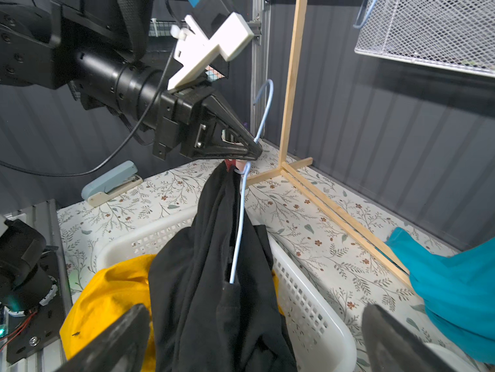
if the hand moves 2.8 inches straight ahead, does it still fall short of the black t-shirt at pixel 220,271
Yes or no? yes
Is the black t-shirt at pixel 220,271 located on the left relative to the gripper in this image? Yes or no? yes
In this wrist-cam shot, is the white basket at pixel 311,315 right of the fingers? Yes or no? yes
